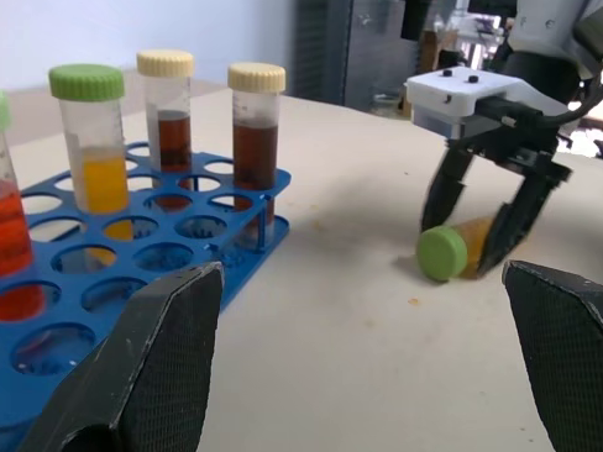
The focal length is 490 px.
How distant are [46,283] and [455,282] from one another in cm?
23.3

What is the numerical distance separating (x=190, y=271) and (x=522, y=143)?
247 millimetres

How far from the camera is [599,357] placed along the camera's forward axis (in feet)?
0.219

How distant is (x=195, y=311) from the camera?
86 mm

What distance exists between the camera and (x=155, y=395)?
0.218 ft

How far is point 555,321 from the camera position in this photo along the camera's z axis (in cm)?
8.0

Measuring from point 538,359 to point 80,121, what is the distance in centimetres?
23.4

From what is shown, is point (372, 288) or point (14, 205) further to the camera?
point (372, 288)

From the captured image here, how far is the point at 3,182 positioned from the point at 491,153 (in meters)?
0.256

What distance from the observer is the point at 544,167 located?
11.03 inches

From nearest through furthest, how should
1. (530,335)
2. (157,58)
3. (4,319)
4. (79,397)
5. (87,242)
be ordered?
(79,397)
(530,335)
(4,319)
(87,242)
(157,58)

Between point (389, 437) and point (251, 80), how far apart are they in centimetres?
20.1

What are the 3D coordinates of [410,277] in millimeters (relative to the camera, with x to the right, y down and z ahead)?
(71, 33, 317)

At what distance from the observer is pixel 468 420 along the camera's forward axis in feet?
0.698

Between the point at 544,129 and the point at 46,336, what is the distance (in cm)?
25.9

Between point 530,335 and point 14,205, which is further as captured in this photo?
point 14,205

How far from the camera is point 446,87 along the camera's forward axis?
0.264 metres

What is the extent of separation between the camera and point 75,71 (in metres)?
0.243

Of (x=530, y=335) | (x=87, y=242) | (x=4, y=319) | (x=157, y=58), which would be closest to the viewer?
(x=530, y=335)

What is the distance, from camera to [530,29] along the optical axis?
0.289 m

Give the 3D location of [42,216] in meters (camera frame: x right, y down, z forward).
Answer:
(-0.138, -0.005, 0.263)

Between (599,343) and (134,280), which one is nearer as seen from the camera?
(599,343)

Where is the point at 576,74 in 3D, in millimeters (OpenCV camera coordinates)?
(166, -92, 290)
